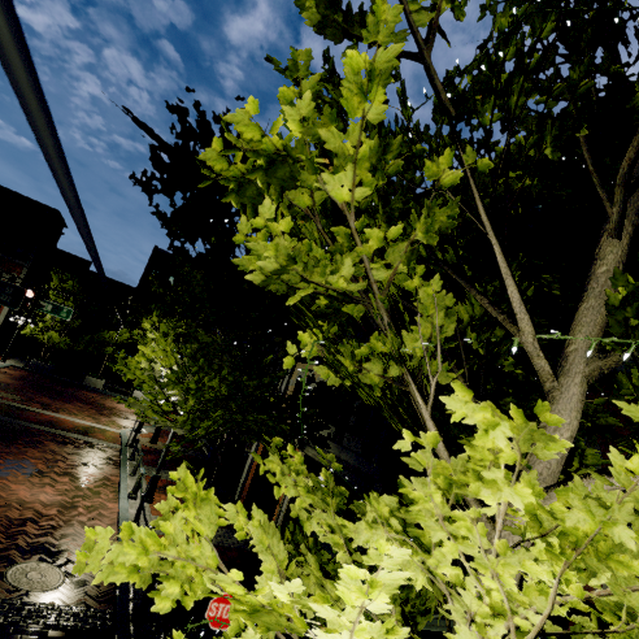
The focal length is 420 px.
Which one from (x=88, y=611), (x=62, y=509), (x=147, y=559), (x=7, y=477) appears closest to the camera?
(x=147, y=559)

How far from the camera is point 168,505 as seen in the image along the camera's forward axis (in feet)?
7.92

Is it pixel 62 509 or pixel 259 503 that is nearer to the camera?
pixel 62 509

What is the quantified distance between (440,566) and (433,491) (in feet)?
1.42

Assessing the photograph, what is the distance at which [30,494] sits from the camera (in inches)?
436

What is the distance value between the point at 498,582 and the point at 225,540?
39.3 feet

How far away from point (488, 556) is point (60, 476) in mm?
14697

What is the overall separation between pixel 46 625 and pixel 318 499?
7.17m

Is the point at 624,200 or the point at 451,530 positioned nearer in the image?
the point at 451,530

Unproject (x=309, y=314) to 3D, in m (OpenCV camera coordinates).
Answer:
(-0.07, -0.04, 3.13)

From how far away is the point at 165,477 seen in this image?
16040mm

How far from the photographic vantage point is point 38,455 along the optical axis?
554 inches

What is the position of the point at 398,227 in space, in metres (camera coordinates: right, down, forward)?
(0.40, -0.47, 2.11)

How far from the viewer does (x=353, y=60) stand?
165 cm

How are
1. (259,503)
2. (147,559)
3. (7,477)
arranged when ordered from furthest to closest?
1. (259,503)
2. (7,477)
3. (147,559)

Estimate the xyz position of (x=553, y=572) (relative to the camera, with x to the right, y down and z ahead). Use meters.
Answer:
(1.00, 1.08, 1.78)

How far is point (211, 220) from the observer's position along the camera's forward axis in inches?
387

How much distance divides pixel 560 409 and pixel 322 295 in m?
1.80

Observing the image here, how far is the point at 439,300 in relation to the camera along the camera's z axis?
288 centimetres

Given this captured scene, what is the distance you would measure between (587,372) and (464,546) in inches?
60.3

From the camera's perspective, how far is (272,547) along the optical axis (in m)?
2.76

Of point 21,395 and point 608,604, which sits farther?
point 21,395

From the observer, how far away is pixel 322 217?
11.5ft
